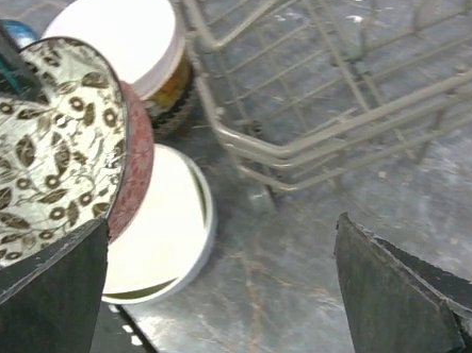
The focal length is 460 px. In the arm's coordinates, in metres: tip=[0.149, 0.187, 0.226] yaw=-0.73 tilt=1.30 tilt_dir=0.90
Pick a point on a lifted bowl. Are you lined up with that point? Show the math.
Lifted bowl: pixel (44, 158)
Going straight down, the gripper lands at: (286, 311)
Gap right in the image ≈ -0.123 m
Gap up in the image ≈ 0.072 m
Image right, in the arm's axes = (cos(yaw), sin(yaw)) = (cos(-0.73), sin(-0.73)) = (0.745, -0.667)
Image up, in the arm's axes = (-sin(yaw), cos(yaw)) = (0.667, 0.745)
Move = gap right × image right + gap up × image up = -0.123 × (0.745, -0.667) + 0.072 × (0.667, 0.745) = (-0.044, 0.136) m
Goal = tip + move = (0.149, 0.187) + (-0.044, 0.136) = (0.105, 0.323) m
Distance to move = √((-0.044)² + 0.136²) = 0.143 m
Lined up (within 0.02 m)? 0.143 ≥ 0.02, so no
